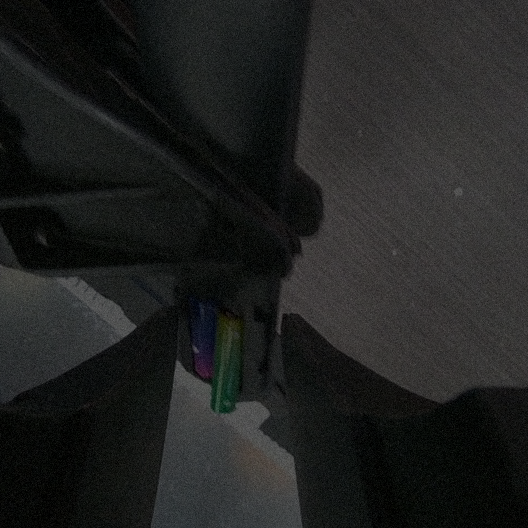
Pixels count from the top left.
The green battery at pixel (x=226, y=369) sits 2 cm from the gripper's fingertips.
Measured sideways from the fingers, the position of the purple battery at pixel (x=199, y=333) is 1 cm left.
